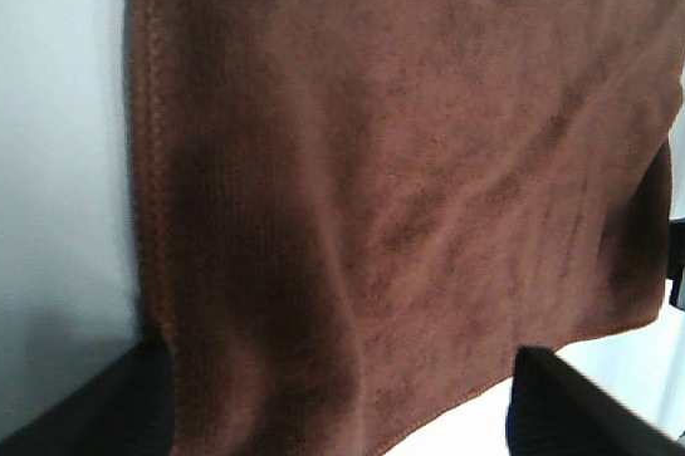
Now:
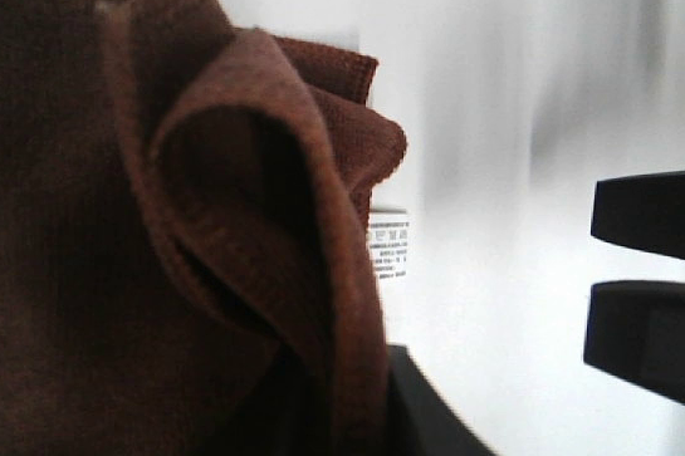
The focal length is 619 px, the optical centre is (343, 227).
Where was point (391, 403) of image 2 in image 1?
on the gripper
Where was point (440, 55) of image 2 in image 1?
out of view
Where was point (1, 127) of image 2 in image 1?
out of view
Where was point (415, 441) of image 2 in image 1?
on the gripper
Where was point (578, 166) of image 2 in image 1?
out of view
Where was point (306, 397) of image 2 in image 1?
on the gripper
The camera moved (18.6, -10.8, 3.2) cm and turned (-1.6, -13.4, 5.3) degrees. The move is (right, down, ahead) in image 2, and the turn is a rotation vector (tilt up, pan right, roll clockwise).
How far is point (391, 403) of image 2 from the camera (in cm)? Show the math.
Same point in image 1: it moves with the camera, so can't triangulate
Depth by eye: about 9.6 cm
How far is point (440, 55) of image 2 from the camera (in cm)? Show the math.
Same point in image 1: out of view, so can't triangulate
Depth by eye: about 22.0 cm
